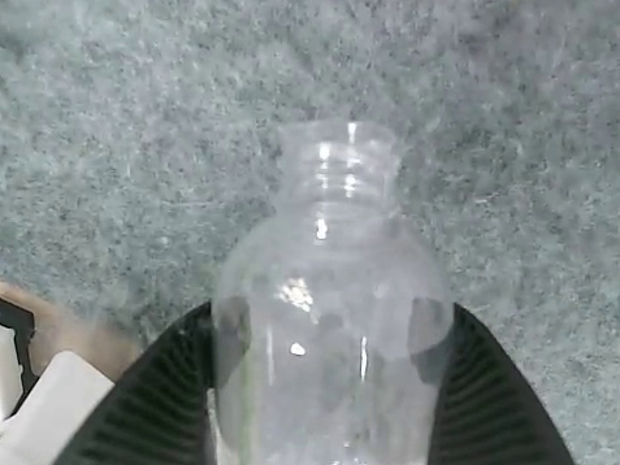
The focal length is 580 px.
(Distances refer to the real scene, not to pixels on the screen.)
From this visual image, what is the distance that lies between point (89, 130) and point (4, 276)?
0.202 ft

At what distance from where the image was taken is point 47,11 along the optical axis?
18.1cm

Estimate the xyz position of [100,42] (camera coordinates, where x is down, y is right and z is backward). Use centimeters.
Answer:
(-5.8, -6.4, -18.4)

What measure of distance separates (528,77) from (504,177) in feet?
0.113

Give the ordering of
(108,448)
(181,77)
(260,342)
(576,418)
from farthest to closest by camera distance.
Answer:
(576,418) → (181,77) → (260,342) → (108,448)

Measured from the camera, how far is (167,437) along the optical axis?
0.311 feet

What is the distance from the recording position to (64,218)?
0.673 ft

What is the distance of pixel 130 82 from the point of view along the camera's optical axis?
0.189 metres

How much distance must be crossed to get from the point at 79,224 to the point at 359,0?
11.8cm

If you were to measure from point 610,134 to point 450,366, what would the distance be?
5.06 inches

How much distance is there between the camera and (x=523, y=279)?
0.214m

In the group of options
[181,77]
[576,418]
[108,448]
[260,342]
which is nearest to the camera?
[108,448]

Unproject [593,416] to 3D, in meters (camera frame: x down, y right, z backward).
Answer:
(0.076, 0.117, -0.237)

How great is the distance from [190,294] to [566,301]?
0.140 metres

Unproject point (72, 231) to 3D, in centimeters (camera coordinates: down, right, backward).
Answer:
(0.0, -8.0, -20.7)

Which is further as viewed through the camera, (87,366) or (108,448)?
(87,366)

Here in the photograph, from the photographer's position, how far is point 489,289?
216mm

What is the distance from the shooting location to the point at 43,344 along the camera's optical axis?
8.75 inches

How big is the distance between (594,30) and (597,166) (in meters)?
0.046

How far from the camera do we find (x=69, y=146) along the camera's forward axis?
196 millimetres

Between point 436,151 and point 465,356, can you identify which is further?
point 436,151

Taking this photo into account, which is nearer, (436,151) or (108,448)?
(108,448)

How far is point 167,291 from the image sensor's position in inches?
8.48
